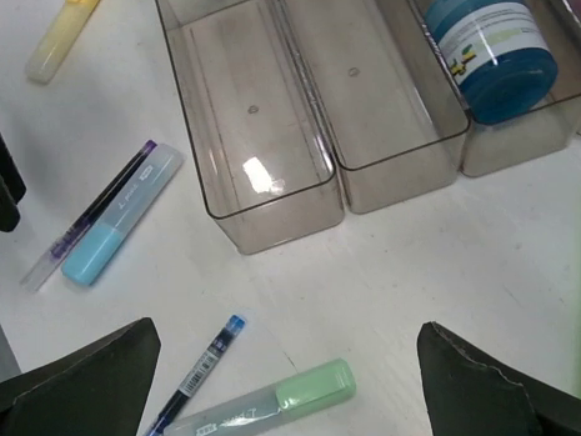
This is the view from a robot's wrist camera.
- After a horizontal flip of the image, would the yellow highlighter at 63,28 sit on the left side of the green highlighter at 263,411?
- No.
- Which way, leftward or rightward in the camera's view, must the yellow highlighter at 63,28 be slid to knock into the green highlighter at 263,411?
- Rightward.
